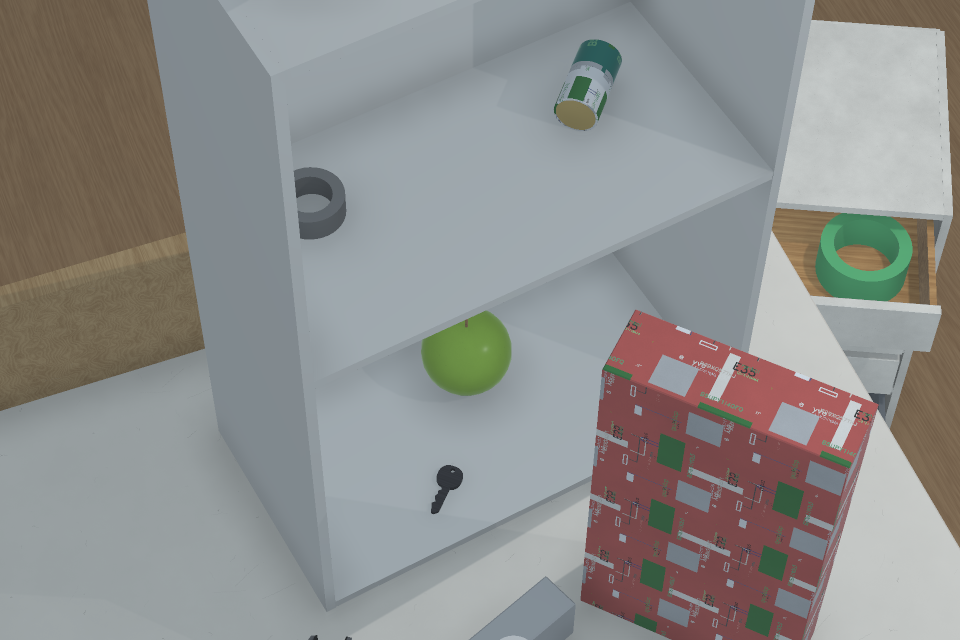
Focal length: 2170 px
(1) 0.8 metres: is the battery near column 588, row 85 farther than that from the camera? True or false?
Solution: True
(2) need distance pixel column 791, row 549 to the battery near column 588, row 85
Measure in m. Tell me briefly.
Solution: approx 0.36 metres
(3) Is the key near column 446, row 485 further back in the scene than the box near column 716, row 488? True or false?
Solution: True
(4) How far from the camera would you say pixel column 940, row 113 is (m)? Tell me briefly.
Solution: Around 2.59 metres.
